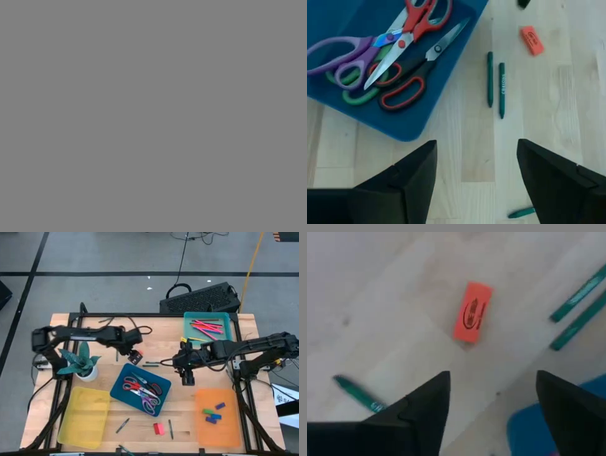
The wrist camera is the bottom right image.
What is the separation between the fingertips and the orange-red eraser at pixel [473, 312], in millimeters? 71
